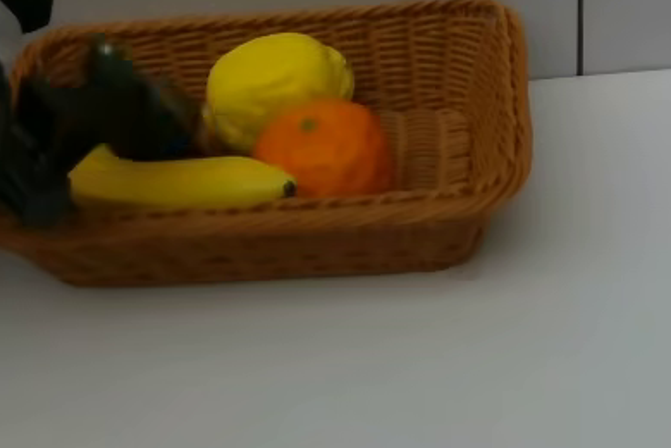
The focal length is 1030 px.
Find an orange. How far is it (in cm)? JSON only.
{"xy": [327, 143], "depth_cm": 53.0}
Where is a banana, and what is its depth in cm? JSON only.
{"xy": [179, 180], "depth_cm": 53.4}
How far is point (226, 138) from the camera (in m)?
0.59
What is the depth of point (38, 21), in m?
0.51
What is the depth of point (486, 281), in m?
0.55
